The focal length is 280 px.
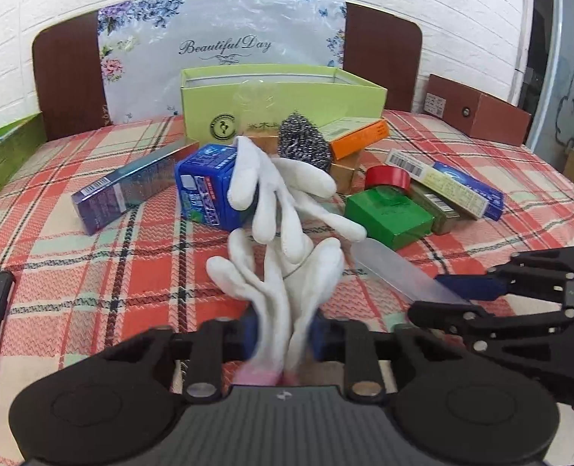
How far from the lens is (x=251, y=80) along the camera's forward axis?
41.2cm

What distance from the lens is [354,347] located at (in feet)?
0.258

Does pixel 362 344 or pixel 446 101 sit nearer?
pixel 362 344

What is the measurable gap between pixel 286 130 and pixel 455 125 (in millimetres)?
510

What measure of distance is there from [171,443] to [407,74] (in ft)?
2.347

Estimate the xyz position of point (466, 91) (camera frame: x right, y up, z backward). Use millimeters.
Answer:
(394, 312, -465)

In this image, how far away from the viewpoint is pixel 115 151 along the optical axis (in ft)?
1.093

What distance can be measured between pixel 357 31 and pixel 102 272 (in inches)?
23.47

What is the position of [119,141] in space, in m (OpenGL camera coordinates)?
(-0.257, 0.142, -0.361)

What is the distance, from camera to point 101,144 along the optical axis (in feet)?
1.172

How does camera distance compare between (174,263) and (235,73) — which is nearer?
(174,263)

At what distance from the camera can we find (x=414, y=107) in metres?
0.616

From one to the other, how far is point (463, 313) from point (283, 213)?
124 mm

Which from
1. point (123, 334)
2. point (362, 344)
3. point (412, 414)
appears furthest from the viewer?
point (123, 334)

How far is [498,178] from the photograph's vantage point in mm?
371

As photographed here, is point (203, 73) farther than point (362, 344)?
Yes

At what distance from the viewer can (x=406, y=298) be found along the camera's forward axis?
176 mm

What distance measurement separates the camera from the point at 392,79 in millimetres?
539

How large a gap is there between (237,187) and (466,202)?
0.683ft

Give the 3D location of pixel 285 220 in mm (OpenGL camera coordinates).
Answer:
(-1, 7, -171)

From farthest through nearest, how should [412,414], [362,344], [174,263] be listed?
[174,263] > [362,344] > [412,414]

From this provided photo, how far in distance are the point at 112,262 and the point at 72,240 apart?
62mm

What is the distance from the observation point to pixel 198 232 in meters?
0.219
